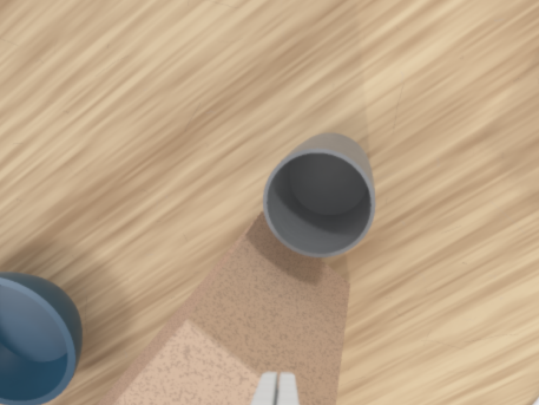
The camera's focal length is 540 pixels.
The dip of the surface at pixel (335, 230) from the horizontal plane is 87°.
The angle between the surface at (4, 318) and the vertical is 90°.
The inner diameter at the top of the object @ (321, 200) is 44 millimetres.
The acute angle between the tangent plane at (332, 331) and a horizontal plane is 90°.
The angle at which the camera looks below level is 70°.
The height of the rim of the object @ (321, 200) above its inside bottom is 49 millimetres.
